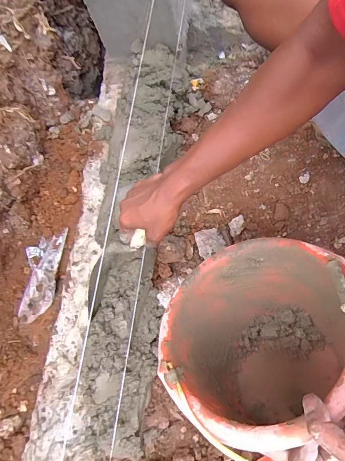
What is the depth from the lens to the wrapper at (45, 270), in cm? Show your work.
Edges: (67, 228), (22, 323)
True size parallel to the image plane ~ 21.3 cm
Apparent size = sqrt((67 - 22)**2 + (323 - 228)**2) = 105 px
Focal length ~ 330 px
Distance = focal length * true size / apparent size = 330 * 21.3 / 105 = 66.9 cm
